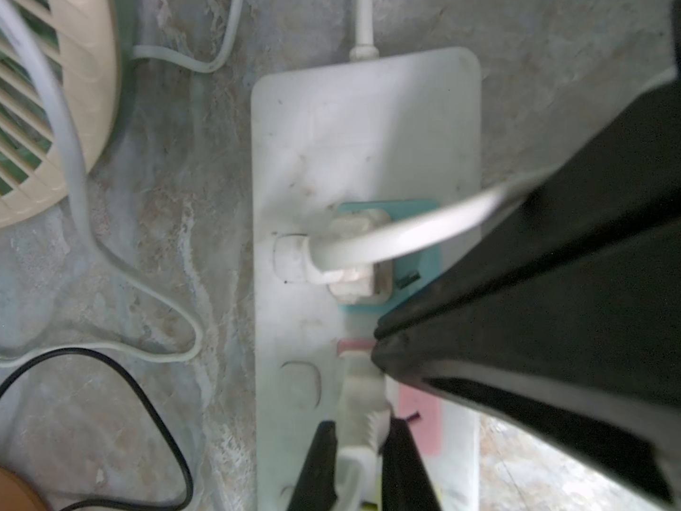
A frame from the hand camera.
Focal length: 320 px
Operator: Tell me how far into the scene the pink socket @ (419,423) sits, measured from the camera.
A. 19 cm
B. 36 cm
C. 10 cm
D. 68 cm
Robot: C
Operator: Pixel (409,398): more than 20 cm from the lens or not?
A. No
B. Yes
Robot: A
Operator: closer to camera: pixel (83,349) or pixel (56,71)?
A. pixel (56,71)
B. pixel (83,349)
Robot: A
Operator: Report the depth value at pixel (29,482).
A. 20 cm
B. 43 cm
Robot: A
